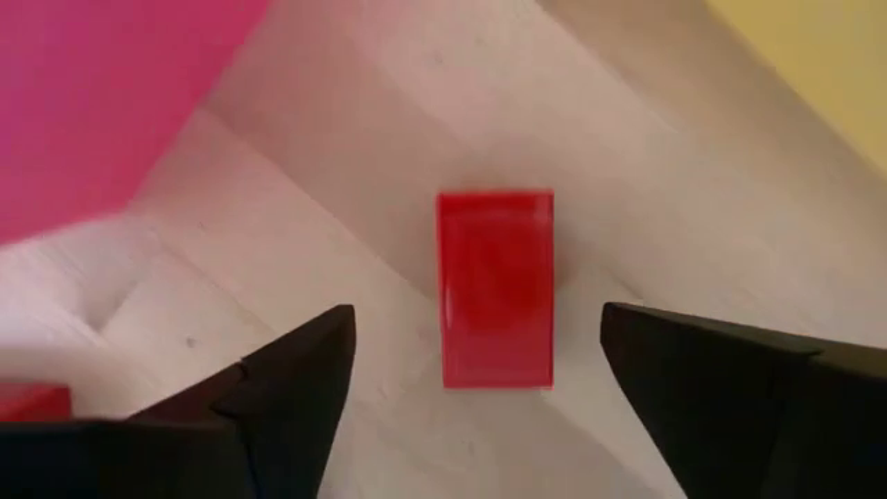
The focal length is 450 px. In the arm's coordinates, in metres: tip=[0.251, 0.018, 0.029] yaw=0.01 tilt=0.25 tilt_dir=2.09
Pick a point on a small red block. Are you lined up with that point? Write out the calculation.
Small red block: at (495, 289)
Going straight down, the gripper lands at: (489, 299)
Offset right in the picture ≈ 0.002 m
Offset up in the picture ≈ 0.003 m
Picture right, in the arm's axes = (cos(yaw), sin(yaw)) = (cos(0.01), sin(0.01)) = (1.000, 0.010)
Picture up, in the arm's axes = (-sin(yaw), cos(yaw)) = (-0.010, 1.000)
Move = offset right × picture right + offset up × picture up = 0.002 × (1.000, 0.010) + 0.003 × (-0.010, 1.000) = (0.002, 0.003) m
New position = tip + move = (0.251, 0.018) + (0.002, 0.003) = (0.253, 0.021) m
Length of the move = √(0.002² + 0.003²) = 0.004 m
Lined up (within 0.02 m)? 0.004 < 0.02, so yes
